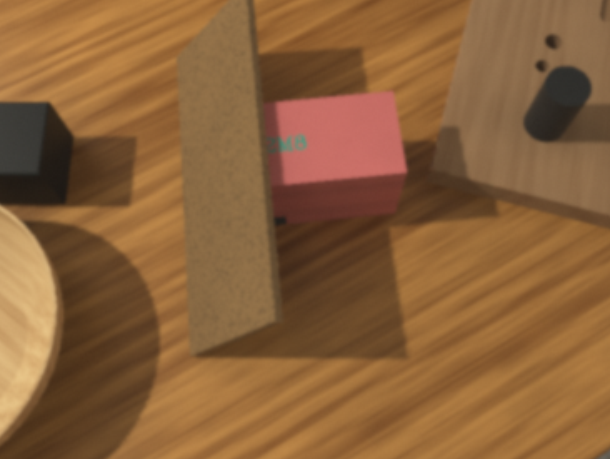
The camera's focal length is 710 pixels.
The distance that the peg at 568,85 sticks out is 40 mm.
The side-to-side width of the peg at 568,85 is 23 mm.
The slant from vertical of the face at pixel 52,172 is 0 degrees.
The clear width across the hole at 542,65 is 8 mm.
